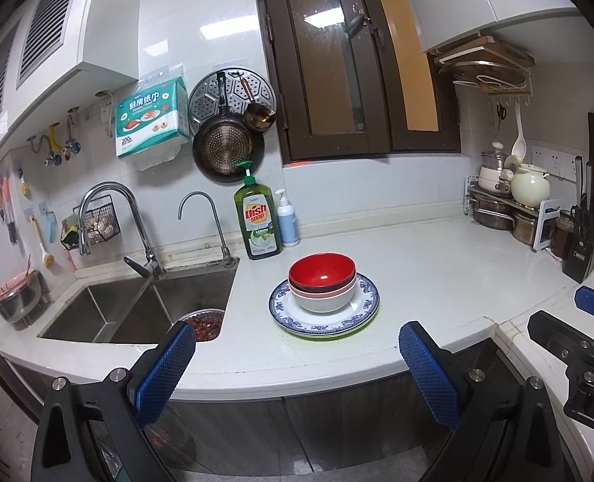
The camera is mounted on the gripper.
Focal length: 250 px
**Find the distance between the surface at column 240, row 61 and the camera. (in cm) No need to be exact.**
Approximately 59cm

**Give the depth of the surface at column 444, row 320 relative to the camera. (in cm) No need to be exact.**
Approximately 37cm

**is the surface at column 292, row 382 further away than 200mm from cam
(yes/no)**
Yes

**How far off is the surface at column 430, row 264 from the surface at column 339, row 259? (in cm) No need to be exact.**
Approximately 26cm

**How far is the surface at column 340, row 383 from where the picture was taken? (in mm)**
Approximately 320mm

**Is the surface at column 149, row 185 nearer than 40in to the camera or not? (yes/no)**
Yes

